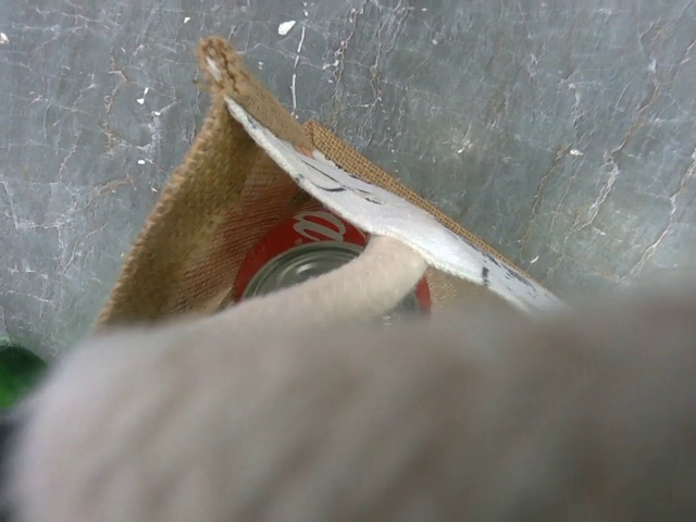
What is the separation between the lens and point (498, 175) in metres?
0.224

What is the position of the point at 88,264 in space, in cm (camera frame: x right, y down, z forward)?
(-15.4, 0.3, 24.3)

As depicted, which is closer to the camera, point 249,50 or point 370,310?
point 370,310

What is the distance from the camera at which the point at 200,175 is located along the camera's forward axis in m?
0.085

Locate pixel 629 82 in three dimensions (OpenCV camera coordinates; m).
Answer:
(0.138, -0.089, 0.211)

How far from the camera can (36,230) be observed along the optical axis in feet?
0.785

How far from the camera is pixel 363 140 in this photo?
22.2 centimetres

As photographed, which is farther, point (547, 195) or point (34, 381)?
point (34, 381)

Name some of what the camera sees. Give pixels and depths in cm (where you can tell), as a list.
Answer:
- blurred cream handle [359, 413]
- red can [310, 256]: 11.6 cm
- bag [185, 239]

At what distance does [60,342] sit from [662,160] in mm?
356

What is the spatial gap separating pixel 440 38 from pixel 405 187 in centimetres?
7.5

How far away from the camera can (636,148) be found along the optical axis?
218mm

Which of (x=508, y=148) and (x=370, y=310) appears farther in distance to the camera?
(x=508, y=148)

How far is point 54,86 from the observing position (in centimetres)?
22.1

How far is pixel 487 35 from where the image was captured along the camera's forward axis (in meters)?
0.208

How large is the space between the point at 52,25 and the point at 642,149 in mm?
309

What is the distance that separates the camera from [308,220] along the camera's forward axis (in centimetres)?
11.8

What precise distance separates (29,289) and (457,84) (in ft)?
0.880
